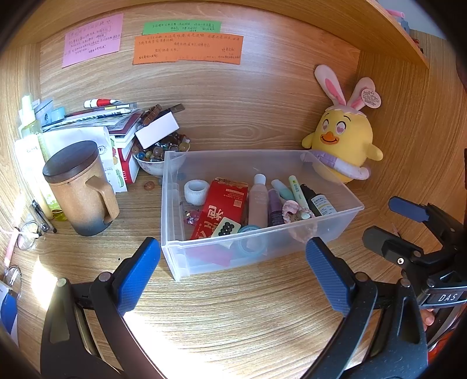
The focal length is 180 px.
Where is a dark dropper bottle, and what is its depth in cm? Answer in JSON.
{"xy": [318, 201], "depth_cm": 25.6}
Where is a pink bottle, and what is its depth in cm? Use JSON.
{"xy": [258, 201], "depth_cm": 26.8}
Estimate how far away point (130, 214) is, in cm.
24.4
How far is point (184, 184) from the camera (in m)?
0.290
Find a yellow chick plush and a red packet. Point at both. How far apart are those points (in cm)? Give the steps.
Yellow chick plush: pixel (343, 151), depth ≈ 30.4 cm
Red packet: pixel (223, 204), depth ≈ 24.7 cm
Gap in the image plane ≈ 25.1 cm
Depth gap = 30.4 − 24.7 = 5.7 cm
Straight-line distance = √(gap in the image plane² + depth gap²) = √(25.1² + 5.7²) = 25.7 cm
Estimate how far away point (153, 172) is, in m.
0.289
